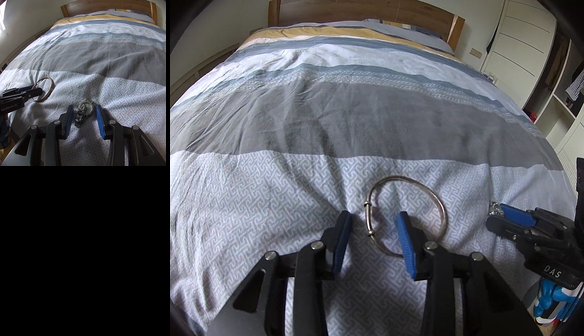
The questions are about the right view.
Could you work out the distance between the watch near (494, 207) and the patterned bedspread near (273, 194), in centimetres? 20.7 cm
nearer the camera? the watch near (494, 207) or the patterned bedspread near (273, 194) the patterned bedspread
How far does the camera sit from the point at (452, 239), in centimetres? 10.8 cm
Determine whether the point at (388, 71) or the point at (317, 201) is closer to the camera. the point at (317, 201)
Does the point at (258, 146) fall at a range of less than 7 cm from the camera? no
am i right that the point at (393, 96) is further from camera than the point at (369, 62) no
